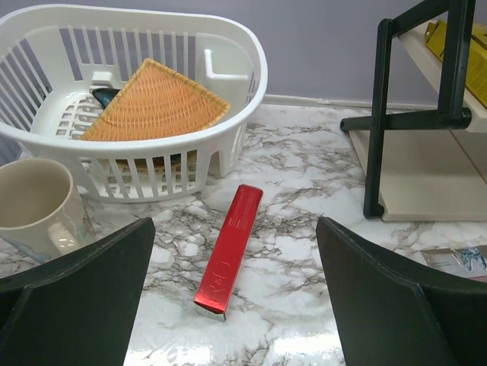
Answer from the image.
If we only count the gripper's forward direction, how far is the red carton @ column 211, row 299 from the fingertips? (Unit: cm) 4.4 centimeters
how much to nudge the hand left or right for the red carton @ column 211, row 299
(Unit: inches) Left 1.3 inches
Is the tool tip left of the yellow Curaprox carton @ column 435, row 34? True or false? True
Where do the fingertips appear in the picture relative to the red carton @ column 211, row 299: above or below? Above
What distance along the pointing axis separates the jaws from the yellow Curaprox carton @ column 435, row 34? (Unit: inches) 13.3 inches
